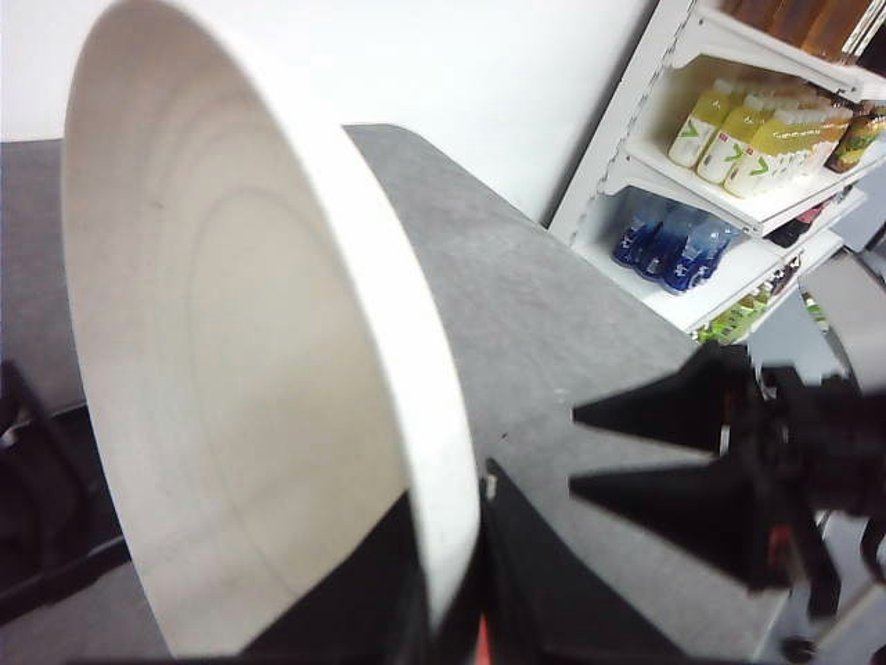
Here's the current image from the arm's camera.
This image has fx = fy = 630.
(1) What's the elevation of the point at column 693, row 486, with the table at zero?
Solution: 0.211 m
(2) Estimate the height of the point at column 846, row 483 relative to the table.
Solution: 0.232 m
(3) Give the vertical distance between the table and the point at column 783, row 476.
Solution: 0.227 m
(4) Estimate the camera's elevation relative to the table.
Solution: 0.377 m
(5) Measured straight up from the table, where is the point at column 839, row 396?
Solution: 0.245 m
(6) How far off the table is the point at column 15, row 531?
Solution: 0.035 m
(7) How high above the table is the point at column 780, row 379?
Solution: 0.231 m
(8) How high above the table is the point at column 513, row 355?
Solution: 0.000 m
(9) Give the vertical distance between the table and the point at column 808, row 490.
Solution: 0.224 m
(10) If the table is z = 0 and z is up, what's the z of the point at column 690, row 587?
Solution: 0.000 m
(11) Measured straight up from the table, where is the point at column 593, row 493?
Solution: 0.176 m
